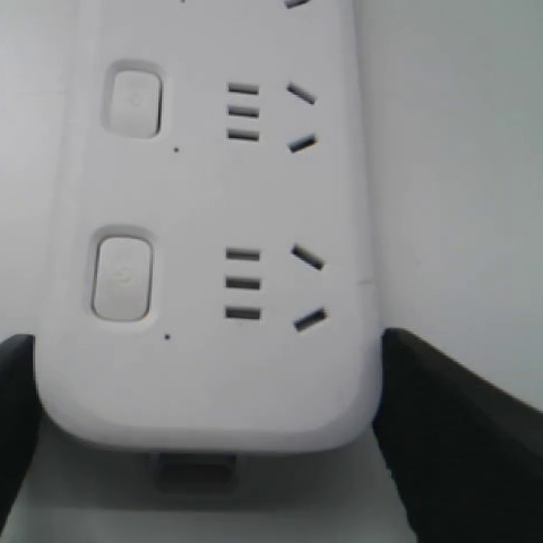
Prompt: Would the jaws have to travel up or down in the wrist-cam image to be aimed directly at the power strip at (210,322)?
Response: up

